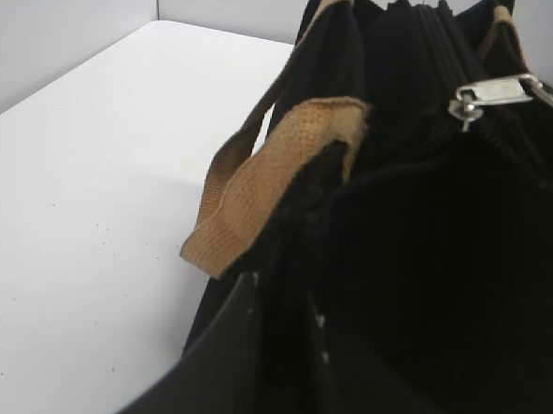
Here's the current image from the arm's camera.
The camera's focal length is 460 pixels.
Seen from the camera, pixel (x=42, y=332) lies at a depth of 21.4 centimeters.
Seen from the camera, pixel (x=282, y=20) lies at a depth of 61.2 centimeters.
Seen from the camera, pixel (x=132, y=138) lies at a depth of 35.4 centimeters.
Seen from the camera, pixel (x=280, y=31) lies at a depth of 61.8 centimeters.
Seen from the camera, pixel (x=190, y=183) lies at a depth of 32.2 centimeters.
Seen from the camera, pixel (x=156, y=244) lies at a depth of 26.9 centimeters.
